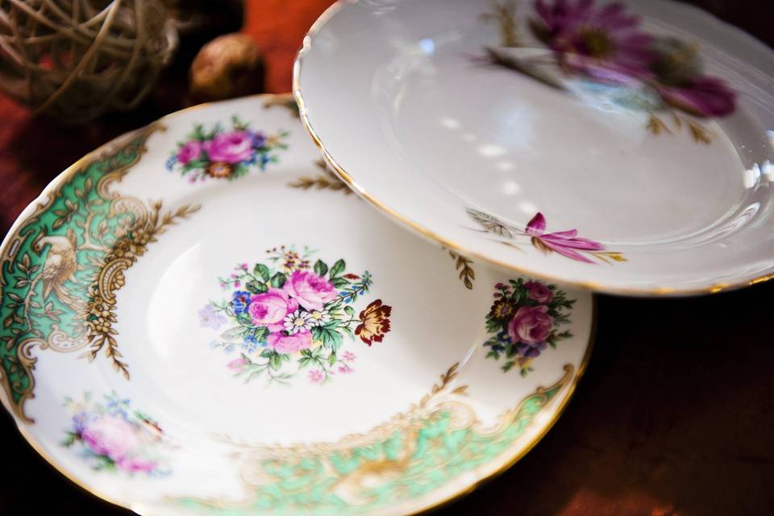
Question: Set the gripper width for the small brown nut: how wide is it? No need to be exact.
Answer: 3 centimetres

